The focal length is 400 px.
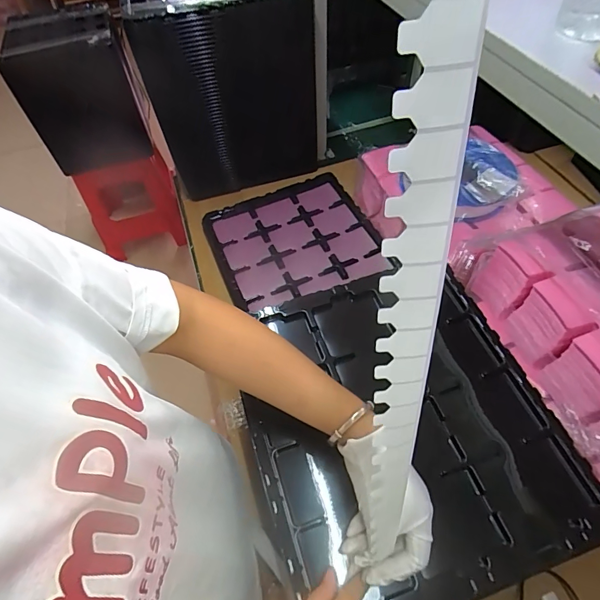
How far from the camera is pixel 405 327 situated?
0.32 metres

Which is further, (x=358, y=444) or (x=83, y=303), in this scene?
(x=358, y=444)

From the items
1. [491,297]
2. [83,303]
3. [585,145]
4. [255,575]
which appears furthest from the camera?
[491,297]

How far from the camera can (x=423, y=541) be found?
372 mm

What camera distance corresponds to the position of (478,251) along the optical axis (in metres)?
0.60

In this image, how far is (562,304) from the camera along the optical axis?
502mm

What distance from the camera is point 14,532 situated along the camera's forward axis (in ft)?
0.62

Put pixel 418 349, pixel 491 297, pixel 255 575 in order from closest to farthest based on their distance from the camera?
pixel 418 349, pixel 255 575, pixel 491 297

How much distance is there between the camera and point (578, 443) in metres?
0.45

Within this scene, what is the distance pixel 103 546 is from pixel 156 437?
81mm

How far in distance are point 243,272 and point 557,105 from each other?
22.60 inches

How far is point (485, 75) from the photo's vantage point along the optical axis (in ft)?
1.41

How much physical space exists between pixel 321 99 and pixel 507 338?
2.159 feet

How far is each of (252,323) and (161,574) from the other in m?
0.23

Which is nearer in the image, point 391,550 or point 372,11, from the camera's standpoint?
point 391,550

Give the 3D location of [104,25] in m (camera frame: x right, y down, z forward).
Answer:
(-0.604, -0.851, 1.177)

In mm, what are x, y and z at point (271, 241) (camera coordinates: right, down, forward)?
(-63, -127, 847)

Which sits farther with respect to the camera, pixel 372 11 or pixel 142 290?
pixel 372 11

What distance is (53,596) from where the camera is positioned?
19.7 cm

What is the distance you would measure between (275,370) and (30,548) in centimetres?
24.5

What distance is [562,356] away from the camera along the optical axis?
0.50 metres

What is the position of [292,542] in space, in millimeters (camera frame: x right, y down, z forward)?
(-8, 246, 416)

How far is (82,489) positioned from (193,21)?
2.591ft
